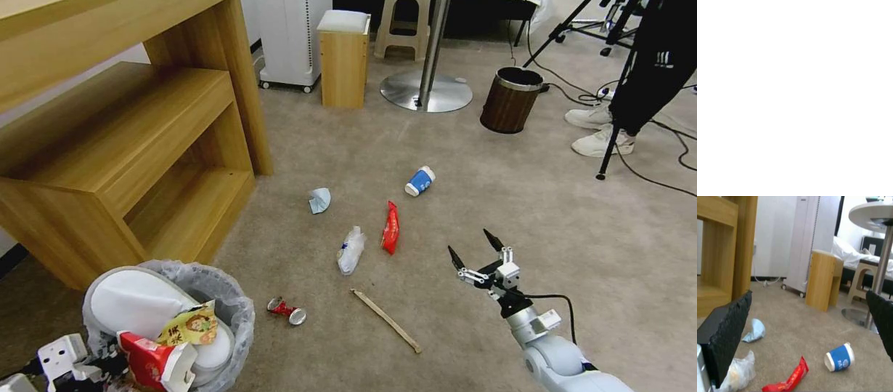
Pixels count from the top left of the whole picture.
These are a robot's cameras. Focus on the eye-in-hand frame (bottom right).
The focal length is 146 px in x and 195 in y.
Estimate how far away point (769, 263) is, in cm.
197.1
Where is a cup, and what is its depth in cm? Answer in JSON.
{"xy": [839, 357], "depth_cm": 64.5}
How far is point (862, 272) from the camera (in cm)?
209.0
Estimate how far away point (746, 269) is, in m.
0.93
